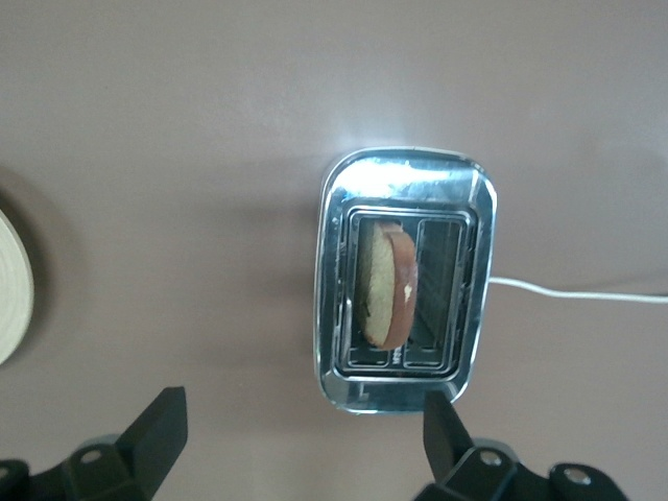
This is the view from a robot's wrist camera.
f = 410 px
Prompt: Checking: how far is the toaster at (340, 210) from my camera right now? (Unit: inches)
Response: 13.5 inches

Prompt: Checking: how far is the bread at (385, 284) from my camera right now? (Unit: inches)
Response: 13.1 inches

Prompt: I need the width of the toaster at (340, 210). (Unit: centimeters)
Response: 15.7 centimeters

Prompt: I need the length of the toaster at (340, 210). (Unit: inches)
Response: 9.7 inches

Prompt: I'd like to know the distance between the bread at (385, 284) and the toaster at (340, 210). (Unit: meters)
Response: 0.073 meters

